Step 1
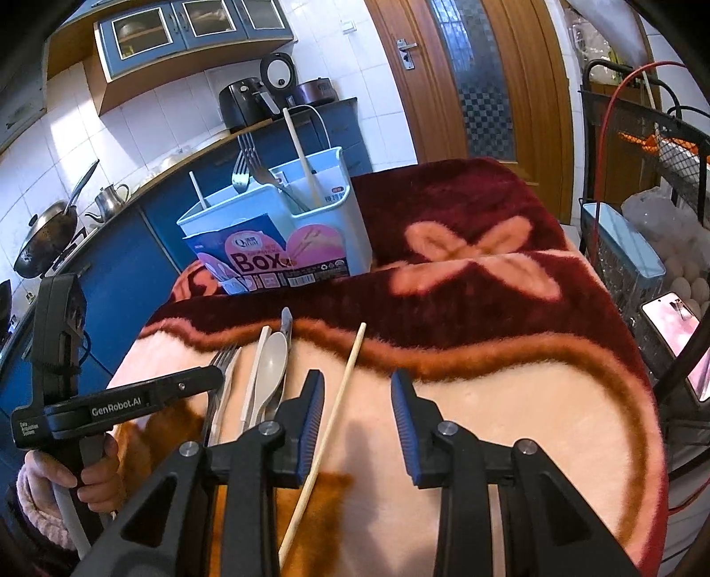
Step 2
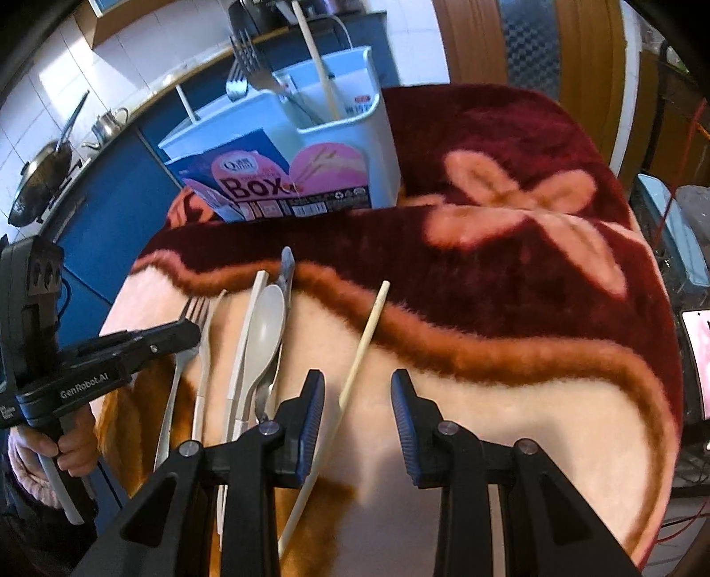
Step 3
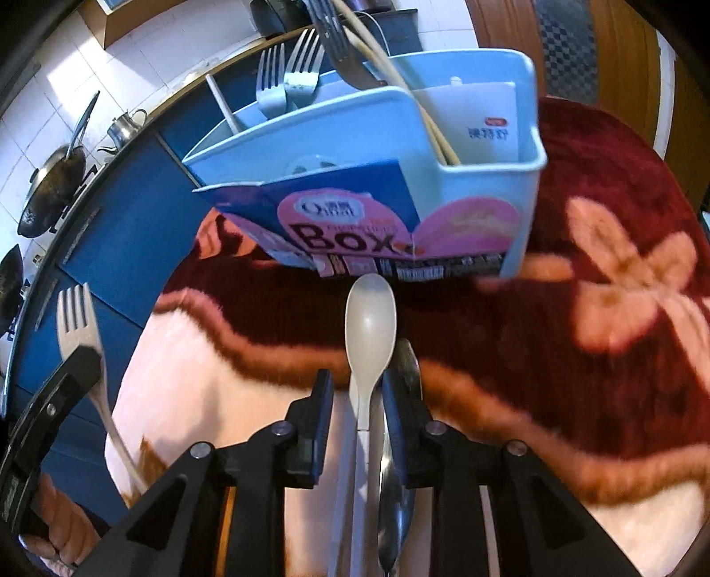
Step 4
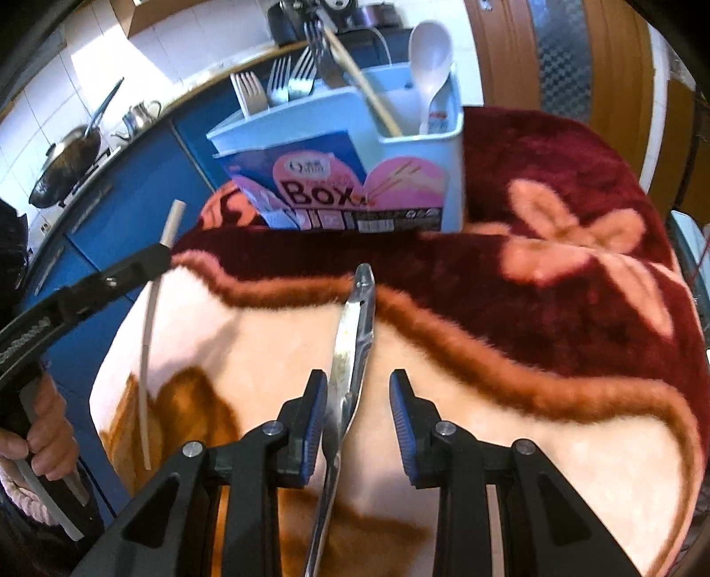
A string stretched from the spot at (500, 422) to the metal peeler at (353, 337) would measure 0.084 metres.
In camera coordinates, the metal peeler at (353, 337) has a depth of 0.138 metres.
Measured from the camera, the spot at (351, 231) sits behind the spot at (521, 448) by 0.137 metres.
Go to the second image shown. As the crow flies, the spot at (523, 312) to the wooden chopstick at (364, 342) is 0.085 metres.
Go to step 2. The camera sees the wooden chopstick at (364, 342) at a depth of 0.137 metres.
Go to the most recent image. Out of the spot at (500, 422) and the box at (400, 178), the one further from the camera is the box at (400, 178).
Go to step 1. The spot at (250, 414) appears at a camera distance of 0.169 metres.
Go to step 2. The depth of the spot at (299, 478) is 0.065 metres.
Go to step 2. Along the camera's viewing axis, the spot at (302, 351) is 0.148 metres out.
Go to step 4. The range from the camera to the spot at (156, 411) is 0.166 metres.
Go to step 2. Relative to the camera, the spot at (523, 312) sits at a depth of 0.121 metres.
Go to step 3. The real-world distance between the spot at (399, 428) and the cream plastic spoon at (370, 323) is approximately 0.061 metres.
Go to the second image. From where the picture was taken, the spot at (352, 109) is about 0.168 metres away.
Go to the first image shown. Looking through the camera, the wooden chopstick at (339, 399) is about 0.163 metres away.
